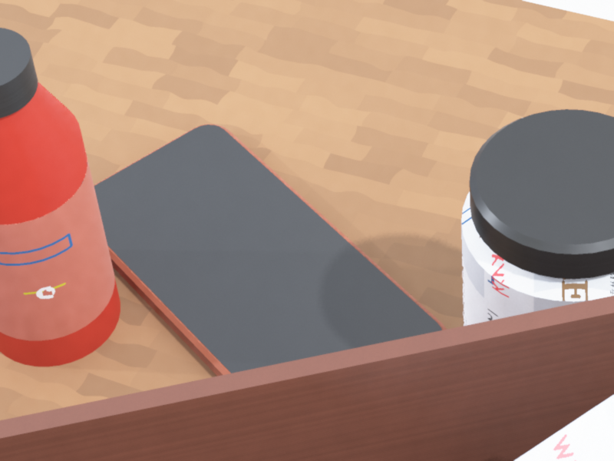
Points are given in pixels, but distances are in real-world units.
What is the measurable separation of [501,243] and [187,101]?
0.24 meters

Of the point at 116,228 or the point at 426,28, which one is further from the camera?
the point at 426,28

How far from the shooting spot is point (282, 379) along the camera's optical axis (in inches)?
19.58

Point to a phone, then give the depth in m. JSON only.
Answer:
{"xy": [245, 259], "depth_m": 0.679}

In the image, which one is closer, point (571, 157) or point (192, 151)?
point (571, 157)

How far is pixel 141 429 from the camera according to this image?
50.0cm

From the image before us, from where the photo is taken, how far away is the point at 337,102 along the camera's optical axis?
0.74 meters

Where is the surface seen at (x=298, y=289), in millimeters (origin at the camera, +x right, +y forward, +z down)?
(-3, 667, 21)

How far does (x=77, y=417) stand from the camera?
49.4 cm

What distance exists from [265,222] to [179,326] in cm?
5.7

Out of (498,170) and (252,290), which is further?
(252,290)

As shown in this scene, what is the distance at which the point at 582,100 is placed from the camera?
73.4 cm

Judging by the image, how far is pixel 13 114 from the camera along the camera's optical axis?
1.930ft

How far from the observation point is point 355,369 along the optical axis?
1.640 ft

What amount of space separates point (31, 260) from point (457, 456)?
0.17 meters

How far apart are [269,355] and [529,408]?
142 mm

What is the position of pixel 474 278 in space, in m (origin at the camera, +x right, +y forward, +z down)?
(0.052, 0.566, 0.015)

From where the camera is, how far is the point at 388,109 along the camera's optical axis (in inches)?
29.09
